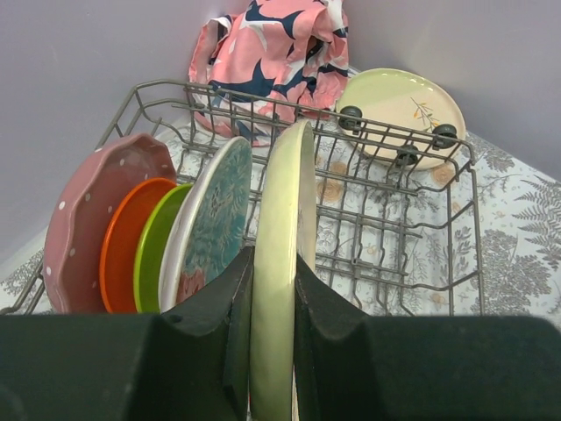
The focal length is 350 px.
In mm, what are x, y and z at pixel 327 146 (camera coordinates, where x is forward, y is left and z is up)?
(520, -81, 101)

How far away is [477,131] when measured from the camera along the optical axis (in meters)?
0.568

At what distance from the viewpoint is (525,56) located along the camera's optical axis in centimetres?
48.1

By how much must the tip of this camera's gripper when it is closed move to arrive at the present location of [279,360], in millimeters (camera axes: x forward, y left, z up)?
(-48, -3, -25)

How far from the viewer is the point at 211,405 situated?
6.1 centimetres

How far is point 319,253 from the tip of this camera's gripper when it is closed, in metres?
0.299

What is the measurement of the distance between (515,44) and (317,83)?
28.0cm

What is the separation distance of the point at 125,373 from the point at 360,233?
0.440 m

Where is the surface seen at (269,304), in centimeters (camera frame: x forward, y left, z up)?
(10.7, 0.1, -2.8)

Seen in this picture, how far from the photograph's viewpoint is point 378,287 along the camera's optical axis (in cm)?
41.9

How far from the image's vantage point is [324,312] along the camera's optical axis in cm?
7.9

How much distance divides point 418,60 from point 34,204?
2.007 feet

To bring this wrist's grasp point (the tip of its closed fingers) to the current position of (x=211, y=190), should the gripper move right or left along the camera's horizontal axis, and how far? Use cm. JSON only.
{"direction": "left", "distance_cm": 5.1}

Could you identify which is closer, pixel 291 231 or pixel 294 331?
pixel 294 331

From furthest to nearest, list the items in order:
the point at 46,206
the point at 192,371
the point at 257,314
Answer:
the point at 46,206 → the point at 257,314 → the point at 192,371

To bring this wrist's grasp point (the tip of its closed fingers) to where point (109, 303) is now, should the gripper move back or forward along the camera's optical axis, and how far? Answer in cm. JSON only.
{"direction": "forward", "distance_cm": 13.0}

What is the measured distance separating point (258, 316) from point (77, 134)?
15.67 inches

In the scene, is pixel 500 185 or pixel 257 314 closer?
pixel 257 314

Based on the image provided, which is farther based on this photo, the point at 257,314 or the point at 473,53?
the point at 473,53

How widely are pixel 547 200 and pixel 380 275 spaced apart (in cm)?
30.5

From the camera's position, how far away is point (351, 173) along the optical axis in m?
0.503

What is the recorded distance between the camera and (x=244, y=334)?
0.087 m

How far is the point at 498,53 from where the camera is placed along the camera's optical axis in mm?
498

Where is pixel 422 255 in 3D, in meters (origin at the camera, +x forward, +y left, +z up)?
(0.450, -0.196, -0.055)

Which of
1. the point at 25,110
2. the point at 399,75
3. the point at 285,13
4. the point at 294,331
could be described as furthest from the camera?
the point at 399,75

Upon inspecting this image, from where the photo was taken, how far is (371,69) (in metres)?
0.589

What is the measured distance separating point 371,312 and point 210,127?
13.32 inches
